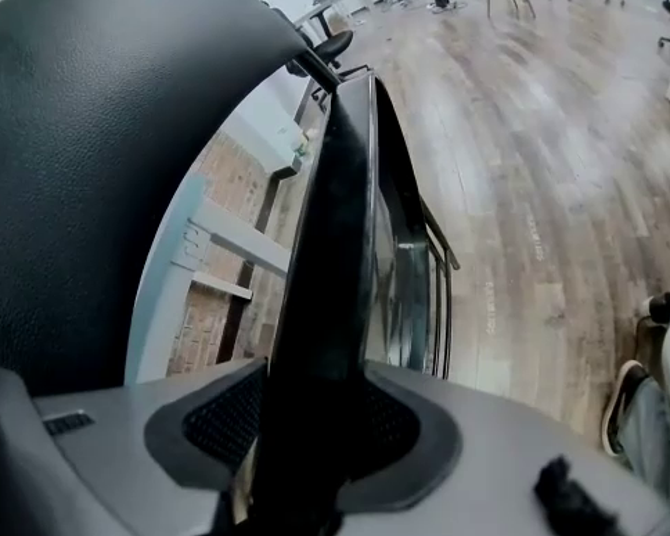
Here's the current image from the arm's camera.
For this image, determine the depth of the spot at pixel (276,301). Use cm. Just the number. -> 120.5
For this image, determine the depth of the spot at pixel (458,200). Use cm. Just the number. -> 81.9
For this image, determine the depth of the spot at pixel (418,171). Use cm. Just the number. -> 95.6
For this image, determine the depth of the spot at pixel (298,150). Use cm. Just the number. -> 132.6
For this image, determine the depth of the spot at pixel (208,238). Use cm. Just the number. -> 30.0
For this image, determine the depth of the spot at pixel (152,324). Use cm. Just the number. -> 21.7
